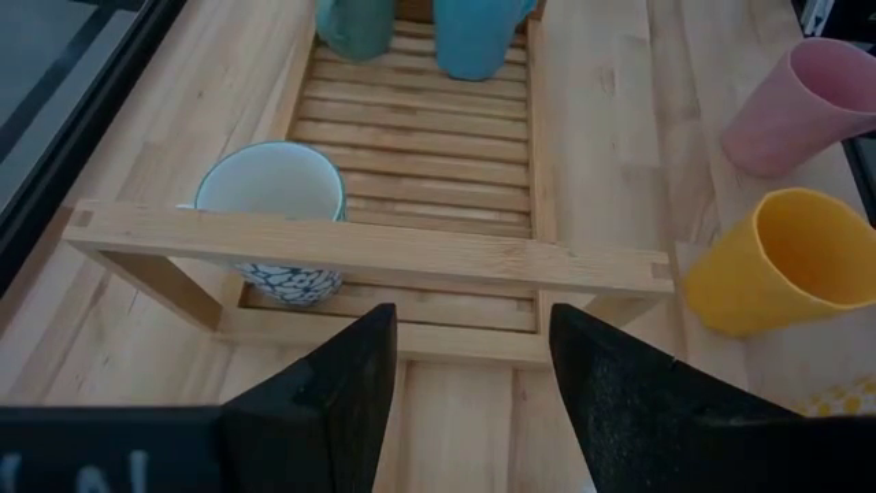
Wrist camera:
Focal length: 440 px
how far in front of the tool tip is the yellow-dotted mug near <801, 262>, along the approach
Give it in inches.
8.6 inches ahead.
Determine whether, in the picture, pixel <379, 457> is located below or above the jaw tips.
Pixel <379, 457> appears below the jaw tips in the picture.
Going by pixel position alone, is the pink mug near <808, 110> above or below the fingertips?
The pink mug near <808, 110> appears above the fingertips in the picture.
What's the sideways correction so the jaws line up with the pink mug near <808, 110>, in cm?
About 29.0 centimeters right.
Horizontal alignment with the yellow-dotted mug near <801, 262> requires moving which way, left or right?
Pretty sure it's right.
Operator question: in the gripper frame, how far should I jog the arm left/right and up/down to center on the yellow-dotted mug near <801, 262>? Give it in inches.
It's 10.5 inches right and 2.7 inches down in the gripper's frame.
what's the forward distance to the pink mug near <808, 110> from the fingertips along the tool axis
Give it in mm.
Still 283 millimeters.
